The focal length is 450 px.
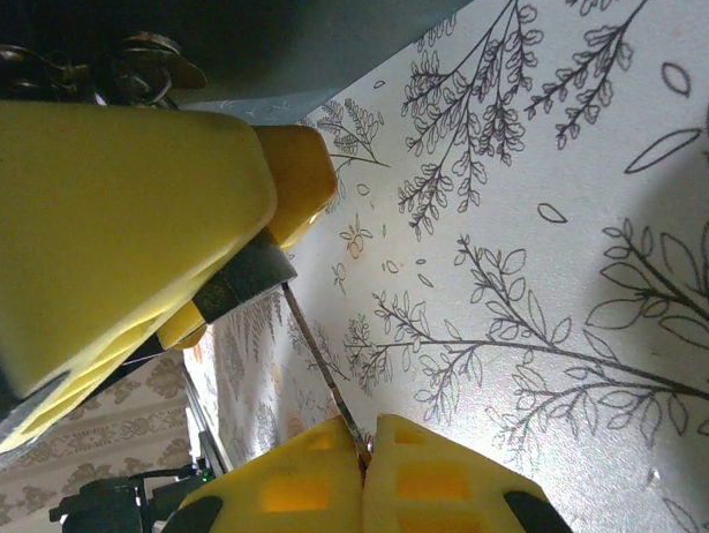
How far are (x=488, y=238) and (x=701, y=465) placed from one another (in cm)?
4.6

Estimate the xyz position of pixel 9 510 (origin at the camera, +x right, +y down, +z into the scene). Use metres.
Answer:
(-0.503, 0.356, 0.649)

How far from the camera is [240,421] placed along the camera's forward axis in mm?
335

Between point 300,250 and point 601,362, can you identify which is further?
point 300,250

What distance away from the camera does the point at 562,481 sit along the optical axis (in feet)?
0.250

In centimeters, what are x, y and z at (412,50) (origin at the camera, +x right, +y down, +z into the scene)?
(1.2, -4.7, 9.7)

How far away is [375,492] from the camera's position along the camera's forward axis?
0.063m

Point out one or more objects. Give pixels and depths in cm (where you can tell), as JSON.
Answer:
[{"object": "small grey padlock", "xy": [243, 277], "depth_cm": 8.3}, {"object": "key", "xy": [318, 358]}]

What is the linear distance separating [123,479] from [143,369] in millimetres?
305

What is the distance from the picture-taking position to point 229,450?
401 millimetres

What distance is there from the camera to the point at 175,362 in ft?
2.421

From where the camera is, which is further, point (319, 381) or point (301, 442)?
point (319, 381)

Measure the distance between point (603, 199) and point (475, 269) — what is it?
30 mm

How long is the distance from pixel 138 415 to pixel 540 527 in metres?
0.789

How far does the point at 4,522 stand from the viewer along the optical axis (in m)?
0.647

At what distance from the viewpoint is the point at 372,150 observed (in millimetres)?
117

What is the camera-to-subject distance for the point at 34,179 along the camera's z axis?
0.166 ft
